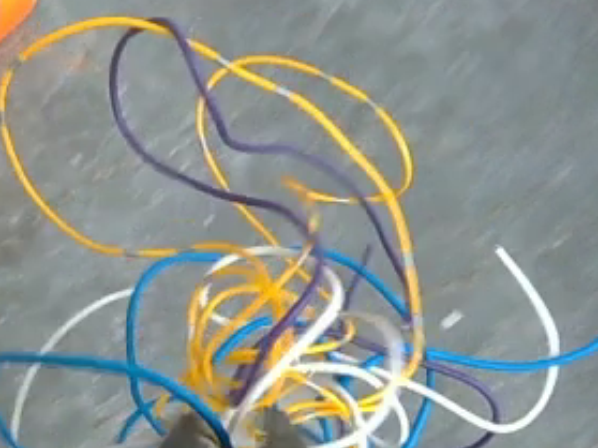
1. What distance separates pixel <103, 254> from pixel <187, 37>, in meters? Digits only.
0.120
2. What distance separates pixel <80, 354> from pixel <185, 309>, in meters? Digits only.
0.051
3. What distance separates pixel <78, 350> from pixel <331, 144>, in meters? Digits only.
0.170
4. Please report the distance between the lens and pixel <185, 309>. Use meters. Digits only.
0.354
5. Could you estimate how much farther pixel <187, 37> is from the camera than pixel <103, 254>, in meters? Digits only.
0.061
